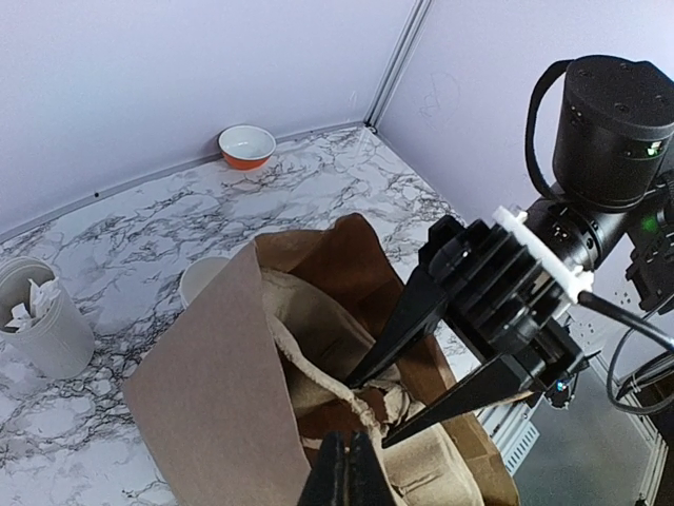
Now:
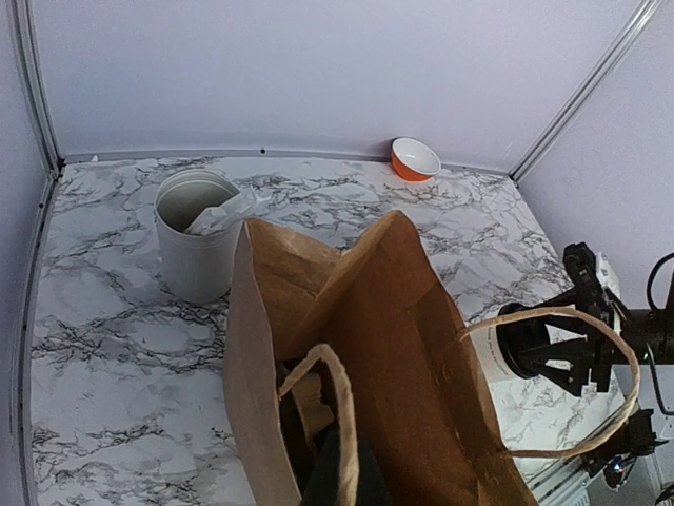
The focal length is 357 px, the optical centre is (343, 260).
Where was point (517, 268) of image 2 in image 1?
[388, 220]
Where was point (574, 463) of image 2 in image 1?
[507, 400]
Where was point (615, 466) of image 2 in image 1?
[558, 384]
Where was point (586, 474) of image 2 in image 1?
[525, 406]
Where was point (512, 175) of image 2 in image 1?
[368, 121]
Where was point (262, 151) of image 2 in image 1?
[96, 195]
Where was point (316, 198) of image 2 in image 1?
[153, 226]
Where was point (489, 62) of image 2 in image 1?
[295, 20]
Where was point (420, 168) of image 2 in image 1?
[254, 153]
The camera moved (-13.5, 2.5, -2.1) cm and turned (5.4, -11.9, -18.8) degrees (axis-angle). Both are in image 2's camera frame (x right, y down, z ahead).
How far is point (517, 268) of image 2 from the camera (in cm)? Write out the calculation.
Same point in image 1: (388, 220)
Lens distortion: too large to triangulate
Depth by eye: about 73.6 cm
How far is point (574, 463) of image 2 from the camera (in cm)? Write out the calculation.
Same point in image 1: (507, 400)
Lens distortion: too large to triangulate
Depth by eye: about 50.2 cm
